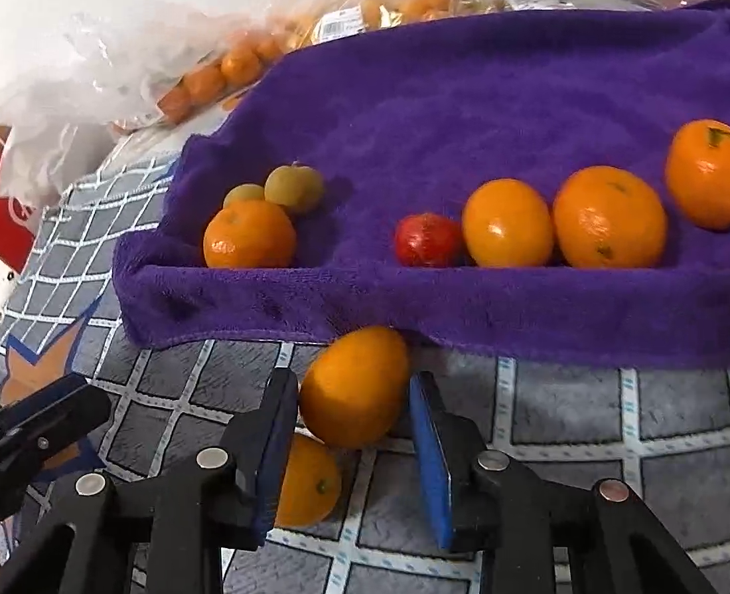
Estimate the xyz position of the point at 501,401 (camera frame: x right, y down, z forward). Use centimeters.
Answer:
(4.3, 3.3, 12.2)

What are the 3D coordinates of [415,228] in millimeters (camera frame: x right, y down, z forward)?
(18, -24, 144)

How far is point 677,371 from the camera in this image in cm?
10.3

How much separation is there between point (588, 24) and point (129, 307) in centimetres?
30.6

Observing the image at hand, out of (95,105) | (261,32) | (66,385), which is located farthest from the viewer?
(261,32)

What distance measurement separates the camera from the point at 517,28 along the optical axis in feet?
0.663

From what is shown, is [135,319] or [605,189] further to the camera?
[135,319]

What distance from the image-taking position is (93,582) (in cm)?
4.2

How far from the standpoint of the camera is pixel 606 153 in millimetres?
156

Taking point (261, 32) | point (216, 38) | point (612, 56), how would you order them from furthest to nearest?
point (261, 32) > point (216, 38) > point (612, 56)

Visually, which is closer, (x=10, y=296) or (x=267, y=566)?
(x=267, y=566)

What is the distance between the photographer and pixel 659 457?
9.3cm

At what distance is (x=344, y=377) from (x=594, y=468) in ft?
0.264

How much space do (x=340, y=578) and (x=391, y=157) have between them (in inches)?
7.32

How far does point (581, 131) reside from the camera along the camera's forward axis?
6.63 inches

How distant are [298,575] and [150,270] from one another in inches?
5.25

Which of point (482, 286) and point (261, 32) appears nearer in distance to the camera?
point (482, 286)

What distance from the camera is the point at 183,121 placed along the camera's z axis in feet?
1.156

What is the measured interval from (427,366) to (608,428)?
0.212ft

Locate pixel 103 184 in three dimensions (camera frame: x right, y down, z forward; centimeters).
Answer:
(-25.7, -10.8, 33.1)

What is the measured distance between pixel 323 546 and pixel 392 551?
0.073ft

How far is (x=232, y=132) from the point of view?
0.214 meters

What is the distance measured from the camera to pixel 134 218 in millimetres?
271
